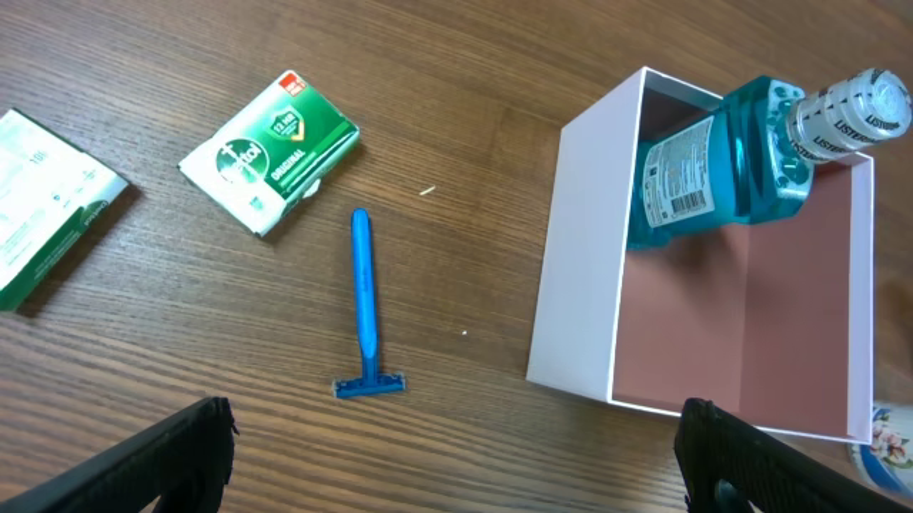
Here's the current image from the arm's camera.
In the left-right direction, the blue mouthwash bottle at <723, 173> is displaced from the claw by 5.9 in right.
The side-to-side move that centers the gripper on the green soap box at <264, 158> is 4.2 in left.
On the wrist cam picture, the green soap box at <264, 158> is away from where the fingers aim, vertically, by 0.3 in up.
The lateral move that lines the hand up with the blue razor is 1.9 in left.
